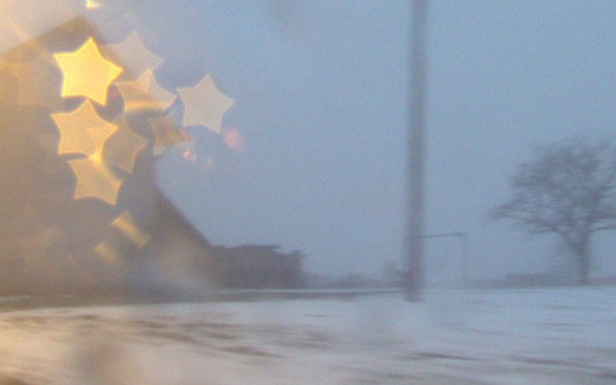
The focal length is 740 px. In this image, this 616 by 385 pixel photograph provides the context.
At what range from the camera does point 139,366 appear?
1012 cm

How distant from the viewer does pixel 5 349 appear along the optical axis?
12.7 meters

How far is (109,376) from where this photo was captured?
972 cm

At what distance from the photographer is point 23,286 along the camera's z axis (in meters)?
29.5

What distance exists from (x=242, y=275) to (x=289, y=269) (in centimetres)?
327

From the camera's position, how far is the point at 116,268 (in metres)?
32.0

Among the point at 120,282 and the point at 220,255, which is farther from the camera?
the point at 220,255

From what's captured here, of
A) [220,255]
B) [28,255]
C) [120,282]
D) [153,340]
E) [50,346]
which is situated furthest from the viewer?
[220,255]

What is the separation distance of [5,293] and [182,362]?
21288 millimetres

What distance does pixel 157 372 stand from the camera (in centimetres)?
962

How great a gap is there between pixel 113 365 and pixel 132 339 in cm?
131

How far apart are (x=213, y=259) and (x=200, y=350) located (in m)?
28.7

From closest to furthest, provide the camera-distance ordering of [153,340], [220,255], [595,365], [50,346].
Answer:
[595,365] < [153,340] < [50,346] < [220,255]

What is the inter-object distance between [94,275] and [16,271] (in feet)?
9.98

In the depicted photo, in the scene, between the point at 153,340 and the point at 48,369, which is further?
the point at 153,340

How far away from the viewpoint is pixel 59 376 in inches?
397

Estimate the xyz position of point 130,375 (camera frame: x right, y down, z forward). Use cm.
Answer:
(-219, 224, 959)

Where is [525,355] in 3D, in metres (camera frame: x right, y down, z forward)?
(2.57, 1.87, 8.39)

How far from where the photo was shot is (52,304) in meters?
26.1

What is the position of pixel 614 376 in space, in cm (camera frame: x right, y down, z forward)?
(301, 176, 685)

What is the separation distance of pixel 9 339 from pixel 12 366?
109 inches

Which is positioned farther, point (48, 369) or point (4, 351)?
point (4, 351)

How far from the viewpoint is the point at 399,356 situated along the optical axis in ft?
28.8
